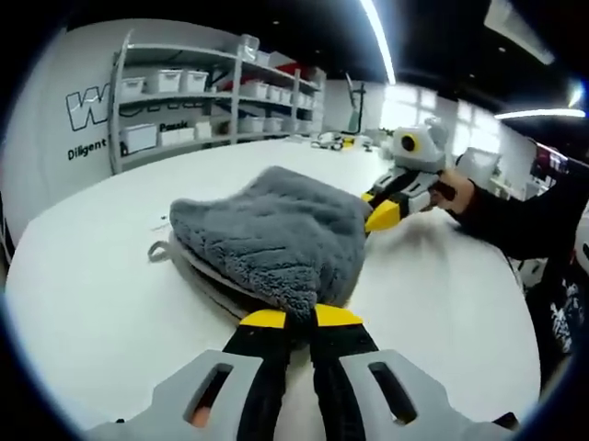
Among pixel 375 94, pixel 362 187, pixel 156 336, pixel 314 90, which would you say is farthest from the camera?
pixel 375 94

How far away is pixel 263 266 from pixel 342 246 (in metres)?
0.076

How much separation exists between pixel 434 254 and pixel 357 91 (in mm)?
2217

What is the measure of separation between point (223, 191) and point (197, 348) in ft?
1.046

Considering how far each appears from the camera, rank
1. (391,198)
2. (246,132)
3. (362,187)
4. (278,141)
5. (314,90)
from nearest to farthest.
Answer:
1. (391,198)
2. (362,187)
3. (278,141)
4. (246,132)
5. (314,90)

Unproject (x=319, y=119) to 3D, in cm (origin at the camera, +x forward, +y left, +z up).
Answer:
(455.0, -54.8, 257.5)

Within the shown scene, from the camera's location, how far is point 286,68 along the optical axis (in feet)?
11.021

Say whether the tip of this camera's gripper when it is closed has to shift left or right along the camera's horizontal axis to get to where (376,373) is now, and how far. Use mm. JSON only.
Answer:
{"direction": "right", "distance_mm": 32}

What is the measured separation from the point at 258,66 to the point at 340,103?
3468mm

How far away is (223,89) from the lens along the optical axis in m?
2.418

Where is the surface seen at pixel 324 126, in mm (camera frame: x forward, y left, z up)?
(5284, -766, 2768)

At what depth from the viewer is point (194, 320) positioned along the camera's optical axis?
12.7 centimetres

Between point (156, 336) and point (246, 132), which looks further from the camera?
point (246, 132)

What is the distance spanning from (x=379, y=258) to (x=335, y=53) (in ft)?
16.686

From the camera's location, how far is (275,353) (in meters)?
0.066

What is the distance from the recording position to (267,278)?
0.106 meters

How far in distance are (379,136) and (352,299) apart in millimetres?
2976

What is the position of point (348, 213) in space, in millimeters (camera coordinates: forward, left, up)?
(186, -48, 6)

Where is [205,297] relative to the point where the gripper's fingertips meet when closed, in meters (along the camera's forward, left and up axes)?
(0.026, 0.080, -0.019)

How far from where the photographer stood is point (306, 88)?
364.3 cm

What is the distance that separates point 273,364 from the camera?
0.059 meters

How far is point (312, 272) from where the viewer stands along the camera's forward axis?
4.51 inches

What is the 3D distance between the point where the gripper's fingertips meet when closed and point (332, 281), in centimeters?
3.0

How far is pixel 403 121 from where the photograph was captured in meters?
4.415

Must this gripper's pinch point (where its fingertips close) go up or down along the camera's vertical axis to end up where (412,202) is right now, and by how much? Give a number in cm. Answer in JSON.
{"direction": "up", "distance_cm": 7.1}

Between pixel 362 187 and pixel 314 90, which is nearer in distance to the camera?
pixel 362 187
